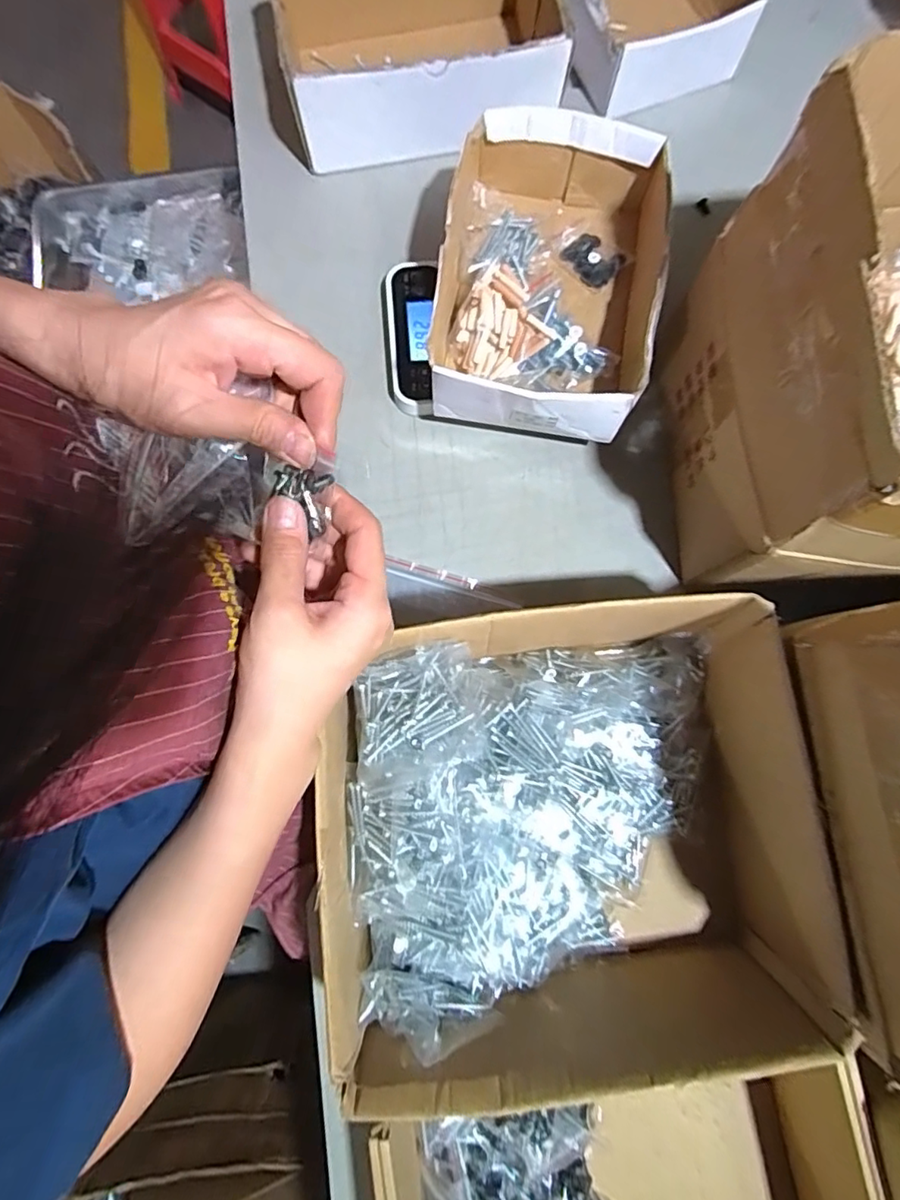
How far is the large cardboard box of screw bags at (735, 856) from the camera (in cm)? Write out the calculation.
Opposite edges: (315, 849), (830, 852)
True size ≈ 36.1 cm
Apparent size = √((830 − 315)² + (852 − 849)²) = 515 px
Focal length ≈ 560 px
Distance = focal length × true size ÷ apparent size = 560 × 36.1 ÷ 515 = 39.3 cm
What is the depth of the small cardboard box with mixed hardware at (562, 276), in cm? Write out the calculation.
Opposite edges: (551, 107), (554, 436)
True size ≈ 27.5 cm
Apparent size = √((554 − 551)² + (436 − 107)²) = 329 px
Distance = focal length × true size ÷ apparent size = 560 × 27.5 ÷ 329 = 46.8 cm
